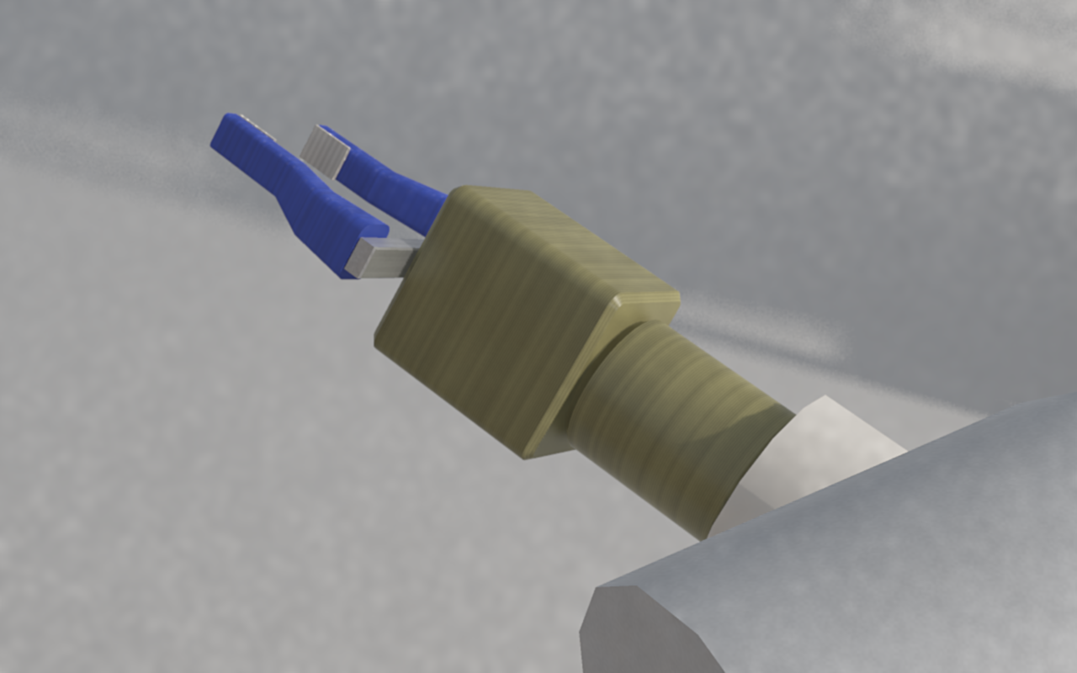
1. whether the spot at pixel (834, 506) is farther from the viewer than the spot at pixel (990, 347)
Yes or no?
no
2. Please report the distance between the lens and the spot at pixel (752, 668). Reply in plain English.
The depth is 24.9cm.
3. If I'm looking through this camera, how far away is the spot at pixel (915, 332)? Reply in plain English.
The depth is 94.5cm.
4. I want to know how far the spot at pixel (872, 483) is from the camera. Reply in plain English.
That's 28.4cm.
